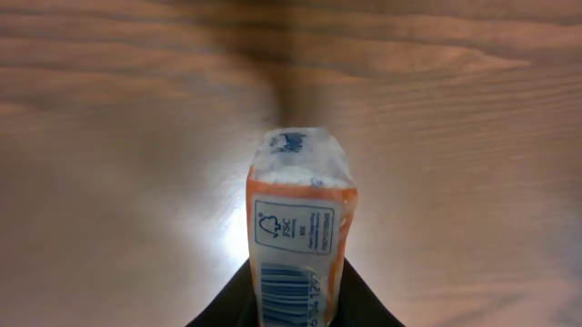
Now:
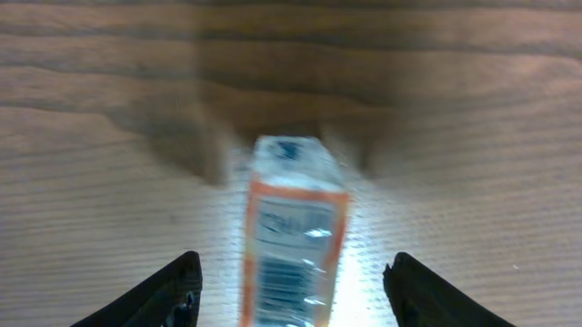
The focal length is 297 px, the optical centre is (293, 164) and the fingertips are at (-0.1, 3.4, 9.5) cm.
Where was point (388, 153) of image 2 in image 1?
[365, 109]
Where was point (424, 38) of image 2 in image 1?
[387, 33]
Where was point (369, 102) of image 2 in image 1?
[352, 74]
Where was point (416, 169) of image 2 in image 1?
[382, 121]
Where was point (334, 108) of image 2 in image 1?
[329, 77]
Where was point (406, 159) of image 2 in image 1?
[376, 114]
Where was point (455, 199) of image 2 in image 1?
[406, 142]
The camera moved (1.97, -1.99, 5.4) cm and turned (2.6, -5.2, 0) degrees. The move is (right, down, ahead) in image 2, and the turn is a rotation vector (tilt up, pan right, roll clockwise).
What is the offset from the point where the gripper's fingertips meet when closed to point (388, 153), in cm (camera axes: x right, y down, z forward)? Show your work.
In image 1: (365, 109)
Lens distortion: small
Corrected for the turn = (365, 109) rotated by (-2.6, 5.2, 0) degrees = (394, 122)
Parallax in y = 122 - 153 = -31 px
Pixels from centre = 122 - 164 = -42 px
Depth = (focal length * move down - pixels from centre * move ahead) / parallax = (297 * (-1.99) - (-42) * 5.4) / (-31) = (-591.03 - (-226.8)) / (-31) = -364.23 / (-31) = 11.7 cm
Right of the camera = (x - centre x) * depth / focal length = (388 - 293) * 11.7 / 297 = 3.7 cm
Down from the camera = (y - centre y) * depth / focal length = (153 - 164) * 11.7 / 297 = -0.4 cm
From the fingertips = (right, down, depth) - fingertips = (3.7, -0.4, 11.7) - (-0.1, 3.4, 9.5) = (3.8, -3.8, 2.2) cm
Between the fingers? no
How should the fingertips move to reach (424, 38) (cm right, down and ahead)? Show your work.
In image 1: (387, 33)
Lens distortion: small
Corrected for the turn = (387, 33) rotated by (-2.6, 5.2, 0) degrees = (415, 45)
Parallax in x = 415 - 424 = -9 px, too small to triangulate
Estimated depth: about 10.5 cm
Right of the camera = (x - centre x) * depth / focal length = (424 - 293) * 10.5 / 297 = 4.6 cm
Down from the camera = (y - centre y) * depth / focal length = (38 - 164) * 10.5 / 297 = -4.5 cm
From the fingertips = (right, down, depth) - fingertips = (4.6, -4.5, 10.5) - (-0.1, 3.4, 9.5) = (4.7, -7.9, 1.0) cm
Between the fingers? no
